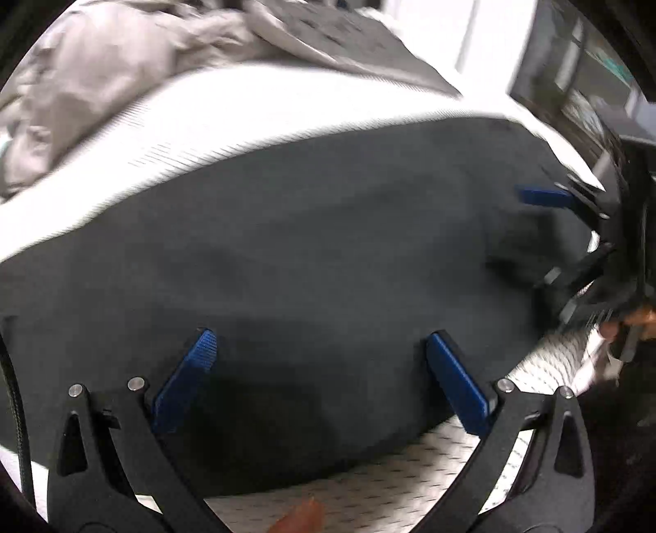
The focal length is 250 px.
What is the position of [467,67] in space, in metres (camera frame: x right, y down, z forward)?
(1.126, -1.475, 1.243)

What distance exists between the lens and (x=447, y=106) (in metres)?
0.46

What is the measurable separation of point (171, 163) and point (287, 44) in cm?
44.7

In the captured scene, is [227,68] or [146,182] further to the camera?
[227,68]

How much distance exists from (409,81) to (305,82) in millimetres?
253

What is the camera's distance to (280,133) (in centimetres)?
31.7

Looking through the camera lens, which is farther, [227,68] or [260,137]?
[227,68]

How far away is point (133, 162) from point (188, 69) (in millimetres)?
452

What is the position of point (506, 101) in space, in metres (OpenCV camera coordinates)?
(0.700, -0.595, 0.607)

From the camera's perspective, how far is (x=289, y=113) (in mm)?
358

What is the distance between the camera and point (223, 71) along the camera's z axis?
0.49 metres

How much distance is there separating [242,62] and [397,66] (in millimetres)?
437

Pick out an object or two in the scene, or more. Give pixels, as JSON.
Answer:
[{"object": "rumpled grey blanket", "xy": [123, 66]}]

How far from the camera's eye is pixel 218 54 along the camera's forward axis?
49.5 cm

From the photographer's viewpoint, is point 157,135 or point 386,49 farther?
point 386,49

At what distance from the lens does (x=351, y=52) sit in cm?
50.1

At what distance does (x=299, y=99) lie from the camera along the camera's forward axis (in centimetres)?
39.3

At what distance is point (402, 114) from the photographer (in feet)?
1.28
